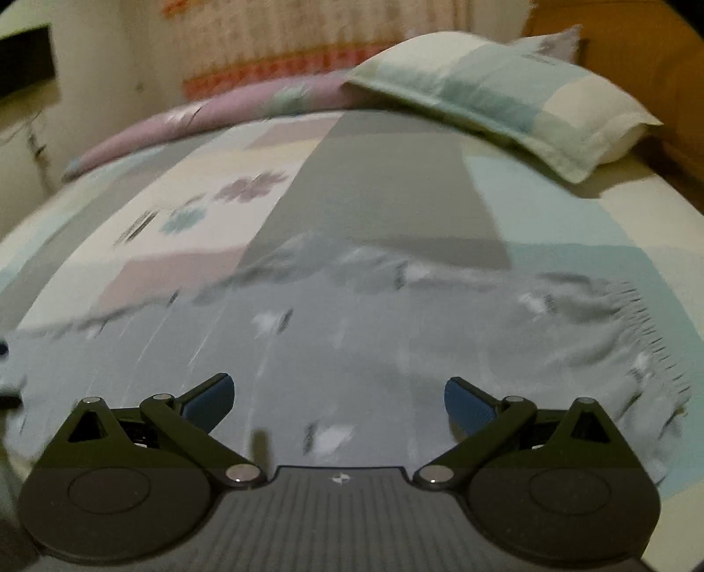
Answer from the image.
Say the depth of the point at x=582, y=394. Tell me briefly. I'd say 6 in.
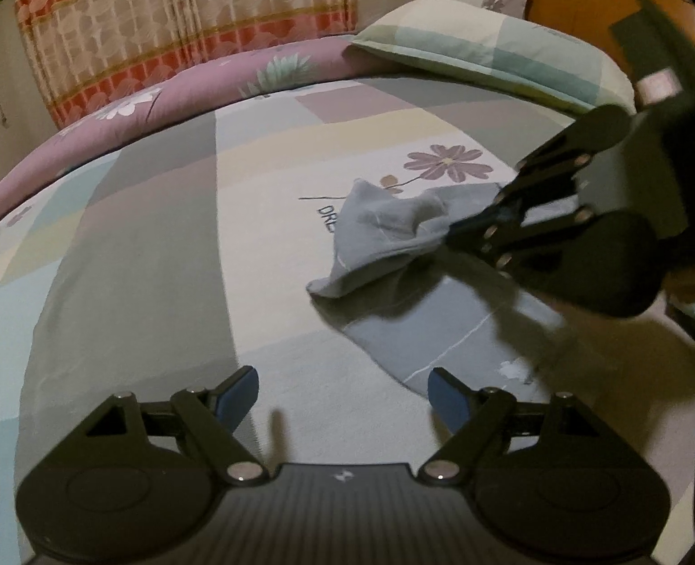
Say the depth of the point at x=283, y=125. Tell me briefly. I'd say 20 in.
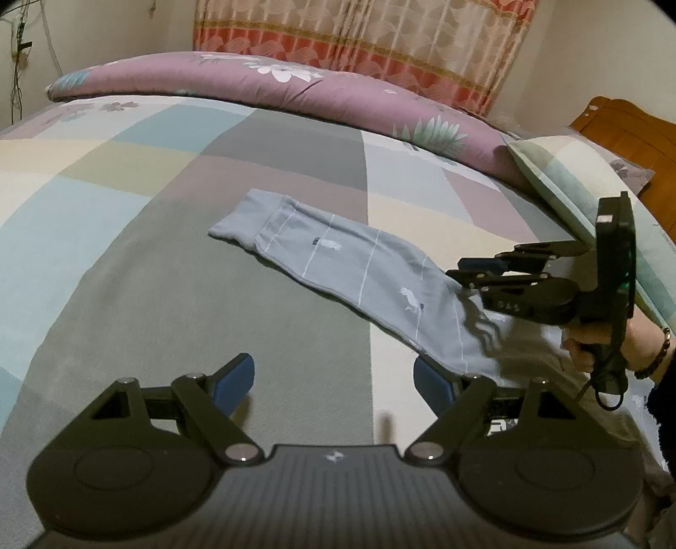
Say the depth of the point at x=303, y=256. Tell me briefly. I'd say 11 in.
